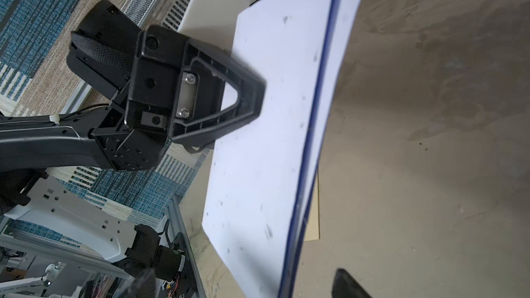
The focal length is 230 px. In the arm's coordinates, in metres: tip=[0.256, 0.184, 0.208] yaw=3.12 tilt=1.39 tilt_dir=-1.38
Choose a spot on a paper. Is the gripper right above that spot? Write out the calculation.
Paper: pixel (294, 29)
Spot straight below the gripper: (256, 285)
Offset right in the picture ≈ 0.067 m
Offset up in the picture ≈ 0.061 m
Picture right, in the arm's axes = (cos(yaw), sin(yaw)) = (cos(3.12), sin(3.12)) = (-1.000, 0.022)
Picture up, in the arm's axes = (-sin(yaw), cos(yaw)) = (-0.022, -1.000)
Move = offset right × picture right + offset up × picture up = 0.067 × (-1.000, 0.022) + 0.061 × (-0.022, -1.000) = (-0.068, -0.060) m
Goal = tip + move = (0.256, 0.184) + (-0.068, -0.060) = (0.188, 0.124) m
Distance to move = √((-0.068)² + (-0.060)²) = 0.091 m
Lined up (within 0.02 m)? 0.091 ≥ 0.02, so no
